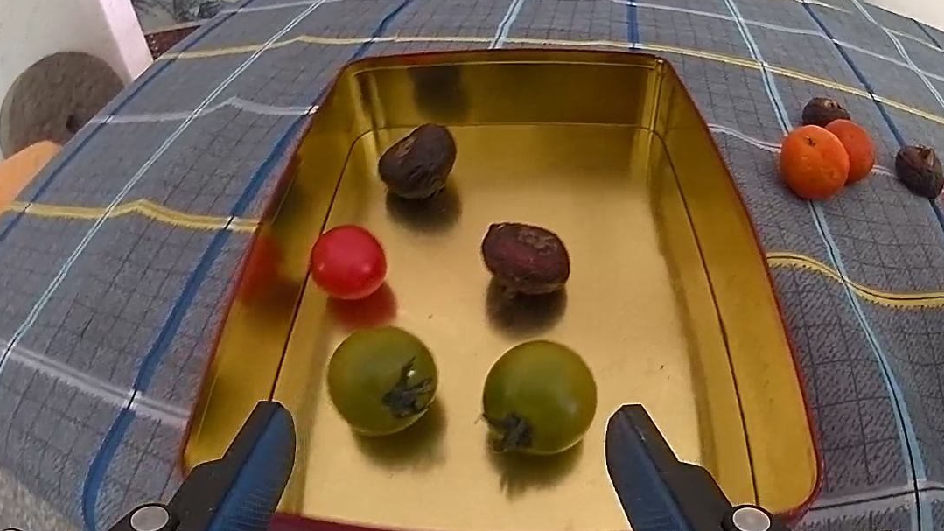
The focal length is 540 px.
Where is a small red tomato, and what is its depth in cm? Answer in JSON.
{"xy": [347, 262], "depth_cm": 20.7}
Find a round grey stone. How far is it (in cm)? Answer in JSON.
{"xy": [48, 105], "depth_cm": 117.2}
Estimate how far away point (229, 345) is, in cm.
16.2
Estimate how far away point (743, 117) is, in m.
0.297
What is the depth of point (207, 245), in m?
0.260
